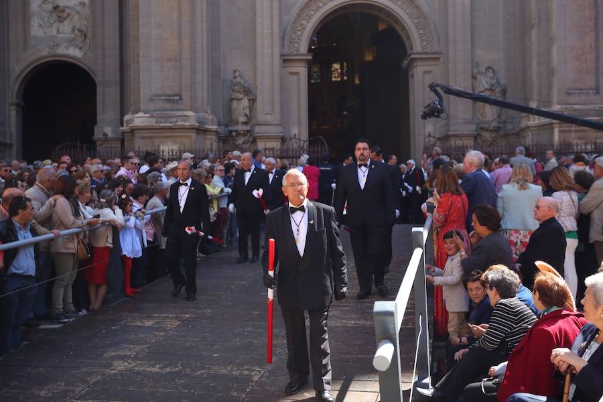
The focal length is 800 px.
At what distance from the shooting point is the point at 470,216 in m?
10.3

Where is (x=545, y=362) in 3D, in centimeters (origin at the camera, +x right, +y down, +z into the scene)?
(155, 102, 505)

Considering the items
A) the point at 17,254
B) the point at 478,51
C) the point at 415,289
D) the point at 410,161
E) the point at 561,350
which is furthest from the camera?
the point at 478,51

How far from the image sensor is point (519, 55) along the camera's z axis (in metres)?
26.5

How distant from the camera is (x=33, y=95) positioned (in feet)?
107

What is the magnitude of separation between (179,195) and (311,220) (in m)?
4.47

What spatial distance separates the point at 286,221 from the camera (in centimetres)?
711

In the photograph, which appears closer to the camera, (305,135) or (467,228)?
(467,228)

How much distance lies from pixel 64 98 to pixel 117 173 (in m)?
19.0

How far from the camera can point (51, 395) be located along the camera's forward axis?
703 cm

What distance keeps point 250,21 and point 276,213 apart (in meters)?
20.4

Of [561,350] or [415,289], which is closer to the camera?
[561,350]

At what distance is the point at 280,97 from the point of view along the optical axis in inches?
1045

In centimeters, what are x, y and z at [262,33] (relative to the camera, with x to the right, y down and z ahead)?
(-130, -552, 2630)

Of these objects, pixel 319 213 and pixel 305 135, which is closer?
pixel 319 213

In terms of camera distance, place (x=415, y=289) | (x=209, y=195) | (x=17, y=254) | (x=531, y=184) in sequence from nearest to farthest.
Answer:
(x=415, y=289), (x=17, y=254), (x=531, y=184), (x=209, y=195)

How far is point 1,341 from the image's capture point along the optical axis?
834 centimetres

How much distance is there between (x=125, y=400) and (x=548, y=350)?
3660 mm

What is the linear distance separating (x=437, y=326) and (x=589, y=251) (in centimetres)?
310

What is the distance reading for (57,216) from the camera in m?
9.80

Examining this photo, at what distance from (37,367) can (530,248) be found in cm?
526

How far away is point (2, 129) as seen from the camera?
26484mm

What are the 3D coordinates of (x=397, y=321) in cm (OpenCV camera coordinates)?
(45, 57, 376)
